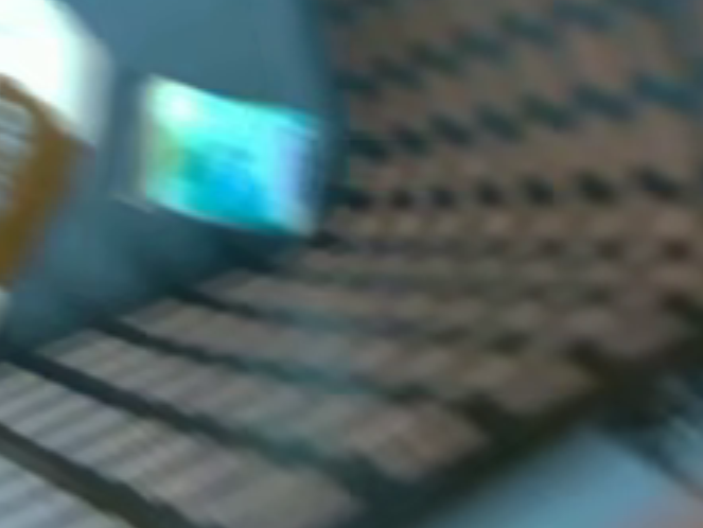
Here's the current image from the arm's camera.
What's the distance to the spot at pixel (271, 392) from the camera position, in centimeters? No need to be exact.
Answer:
About 29 centimeters.
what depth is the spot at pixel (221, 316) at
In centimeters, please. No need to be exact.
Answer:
38 centimeters from the camera.
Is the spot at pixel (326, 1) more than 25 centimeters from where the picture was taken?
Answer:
Yes
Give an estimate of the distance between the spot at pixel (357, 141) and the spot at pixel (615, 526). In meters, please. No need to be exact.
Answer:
Looks like 0.28 meters.
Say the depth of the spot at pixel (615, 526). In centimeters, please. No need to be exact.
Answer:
The depth is 21 centimeters.
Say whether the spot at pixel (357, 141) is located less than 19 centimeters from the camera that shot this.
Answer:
No
